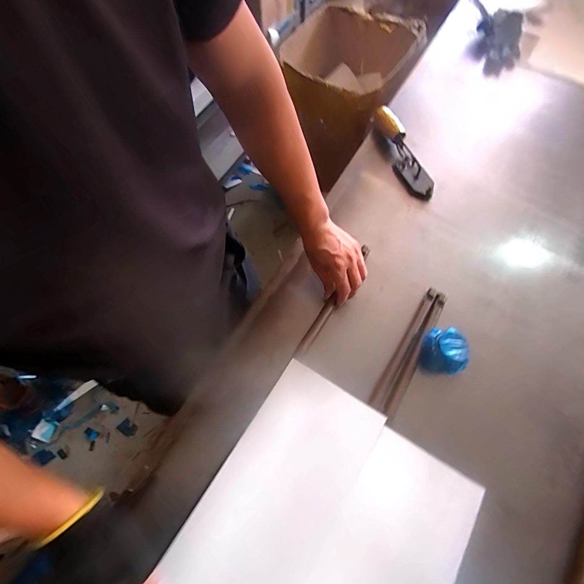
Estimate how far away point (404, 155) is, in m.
0.694
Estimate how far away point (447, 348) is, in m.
0.517
